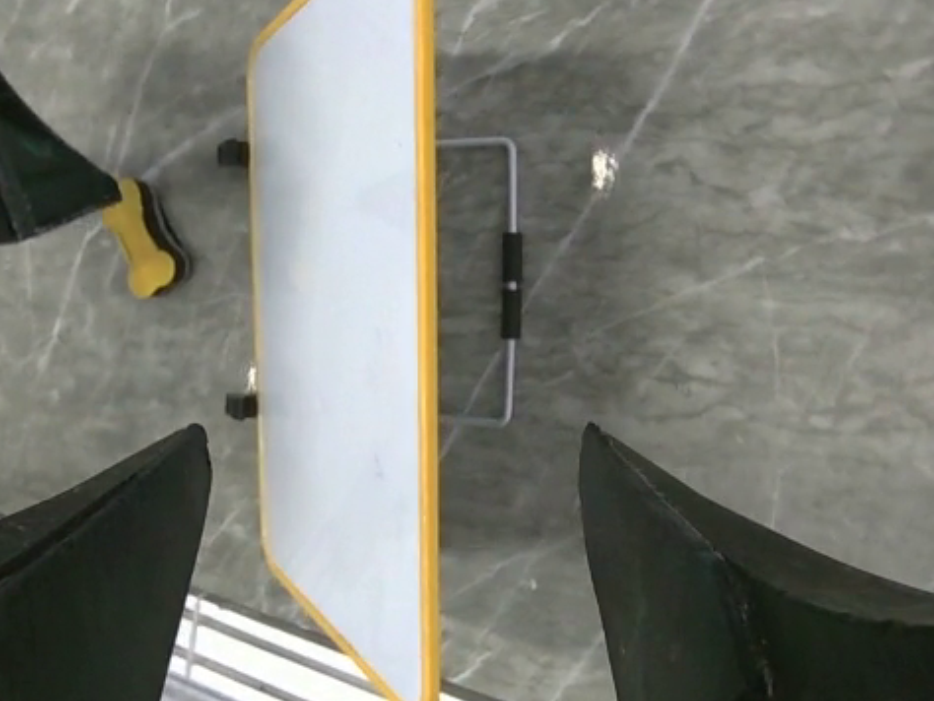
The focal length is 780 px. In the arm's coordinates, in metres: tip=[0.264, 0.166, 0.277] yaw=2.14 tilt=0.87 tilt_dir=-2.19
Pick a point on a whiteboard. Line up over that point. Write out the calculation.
Whiteboard: at (343, 103)
Where the gripper would land: (624, 348)
Error right in the picture ≈ -0.094 m
Error up in the picture ≈ 0.105 m
Picture right, in the arm's axes = (cos(yaw), sin(yaw)) = (cos(2.14), sin(2.14)) = (-0.539, 0.842)
Picture up, in the arm's axes = (-sin(yaw), cos(yaw)) = (-0.842, -0.539)
Move = error right · picture right + error up · picture up = -0.094 · (-0.539, 0.842) + 0.105 · (-0.842, -0.539) = (-0.038, -0.136) m
Target = tip + move = (0.264, 0.166) + (-0.038, -0.136) = (0.226, 0.030) m
Length of the move = √((-0.038)² + (-0.136)²) = 0.141 m
Lined up already (within 0.02 m)? 0.141 ≥ 0.02, so no
